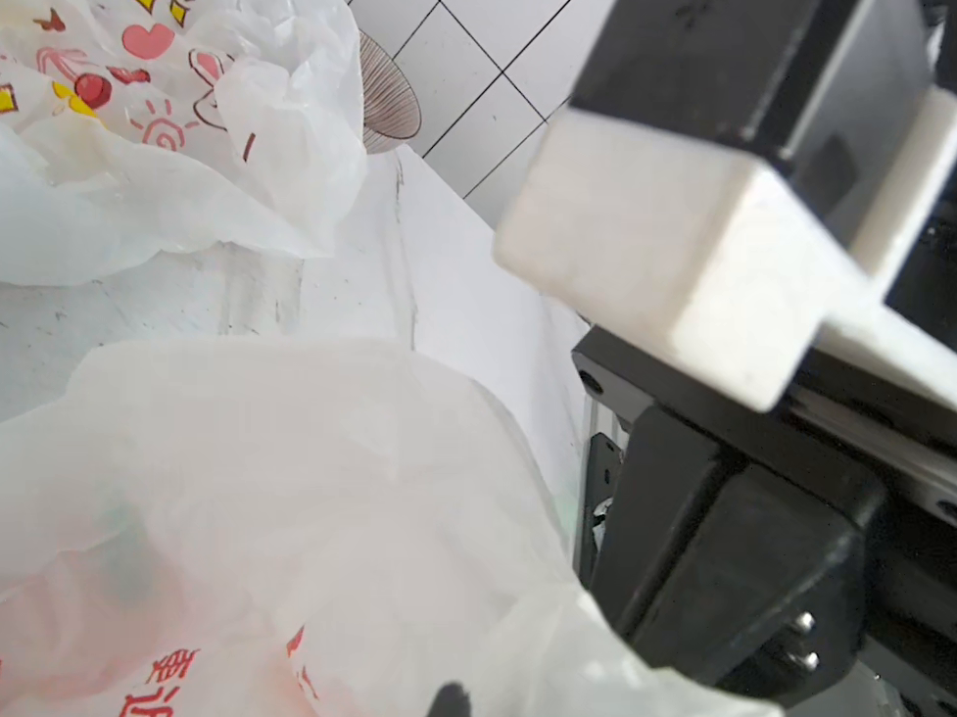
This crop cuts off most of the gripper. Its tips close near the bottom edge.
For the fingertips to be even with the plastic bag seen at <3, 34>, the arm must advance 0.287 m.
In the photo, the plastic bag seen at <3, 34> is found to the left of the gripper.
